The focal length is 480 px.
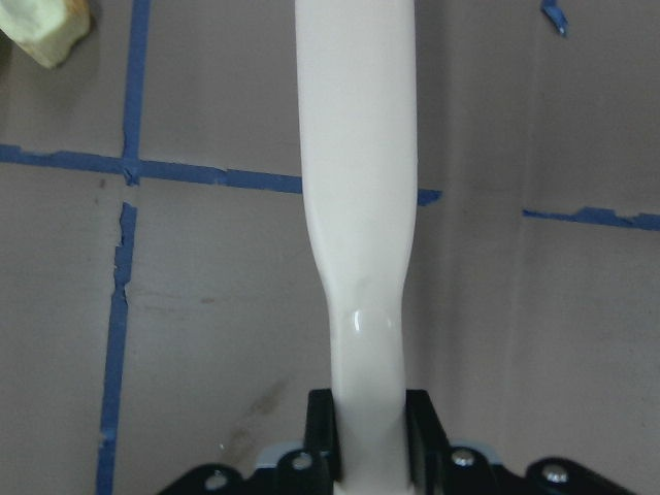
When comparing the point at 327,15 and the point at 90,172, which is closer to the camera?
the point at 327,15

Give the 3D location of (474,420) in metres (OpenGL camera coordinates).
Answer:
(0.085, -0.103, -0.286)

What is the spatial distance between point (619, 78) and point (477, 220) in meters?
0.123

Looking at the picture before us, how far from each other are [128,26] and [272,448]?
256 mm

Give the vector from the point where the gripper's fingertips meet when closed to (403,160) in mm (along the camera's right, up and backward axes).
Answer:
(12, 87, -1)

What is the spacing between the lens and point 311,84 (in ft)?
0.536

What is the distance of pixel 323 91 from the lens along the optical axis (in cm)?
16.2

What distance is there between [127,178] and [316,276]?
12.1 centimetres

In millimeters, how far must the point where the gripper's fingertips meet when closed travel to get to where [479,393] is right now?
150

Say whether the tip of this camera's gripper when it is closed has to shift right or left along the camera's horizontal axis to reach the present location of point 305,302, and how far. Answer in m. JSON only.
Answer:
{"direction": "left", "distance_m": 0.027}

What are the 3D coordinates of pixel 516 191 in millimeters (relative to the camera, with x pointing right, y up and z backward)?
(110, 34, -287)

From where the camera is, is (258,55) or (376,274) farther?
(258,55)

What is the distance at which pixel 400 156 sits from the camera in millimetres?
161

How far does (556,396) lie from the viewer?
290 millimetres

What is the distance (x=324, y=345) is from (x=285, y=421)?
1.94 inches

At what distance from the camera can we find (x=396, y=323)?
0.155 m

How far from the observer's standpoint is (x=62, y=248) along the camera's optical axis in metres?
0.271

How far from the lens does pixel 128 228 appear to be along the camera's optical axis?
273 millimetres

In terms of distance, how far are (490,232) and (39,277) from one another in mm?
262

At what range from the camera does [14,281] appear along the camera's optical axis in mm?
270

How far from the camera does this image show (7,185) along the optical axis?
0.269m

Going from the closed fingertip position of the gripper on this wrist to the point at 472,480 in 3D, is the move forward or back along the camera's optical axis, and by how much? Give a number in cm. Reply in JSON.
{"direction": "back", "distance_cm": 5.5}

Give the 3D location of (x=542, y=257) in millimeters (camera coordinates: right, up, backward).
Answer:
(127, -6, -288)

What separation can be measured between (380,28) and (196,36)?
0.511 feet

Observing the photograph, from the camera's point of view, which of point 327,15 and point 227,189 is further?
point 227,189
